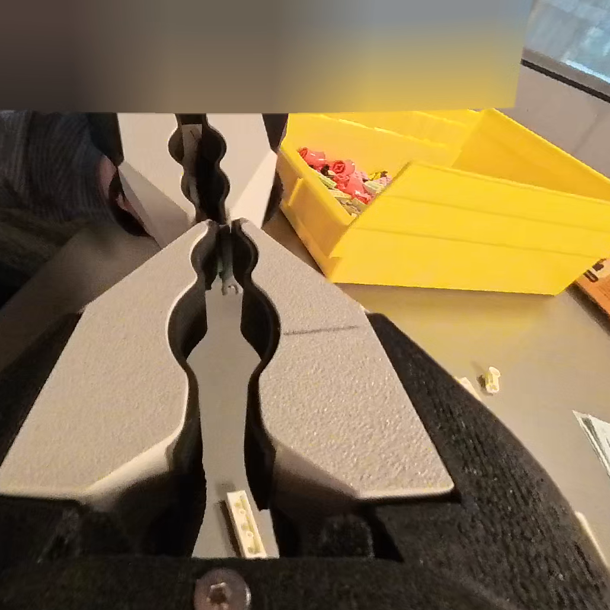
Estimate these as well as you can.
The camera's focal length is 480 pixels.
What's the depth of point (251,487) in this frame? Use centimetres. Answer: 20
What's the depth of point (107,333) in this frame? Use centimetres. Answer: 9
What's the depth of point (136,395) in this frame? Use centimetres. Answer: 8
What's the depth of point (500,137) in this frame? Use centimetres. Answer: 53
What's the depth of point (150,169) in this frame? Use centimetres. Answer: 17
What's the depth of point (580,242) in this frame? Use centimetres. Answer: 42
